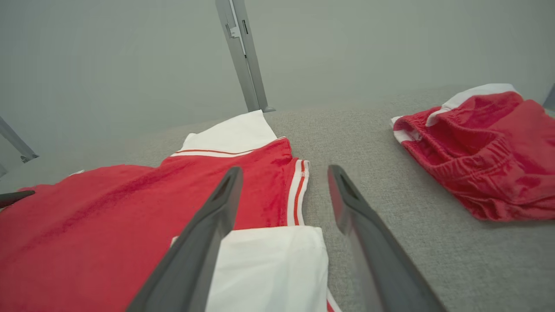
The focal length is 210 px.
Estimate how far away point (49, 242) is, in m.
0.218
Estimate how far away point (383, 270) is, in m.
0.061
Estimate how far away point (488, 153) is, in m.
0.145
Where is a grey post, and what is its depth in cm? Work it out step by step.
Position in the image: (243, 56)
Endpoints: (232, 59), (255, 52)
Size in pixels = sqrt((255 - 232)^2 + (59 - 52)^2) = 24 px
Actual size ≈ 7.3 cm
Distance = focal length * actual size / size in pixels = 210 * 7.3 / 24 = 63.9 cm
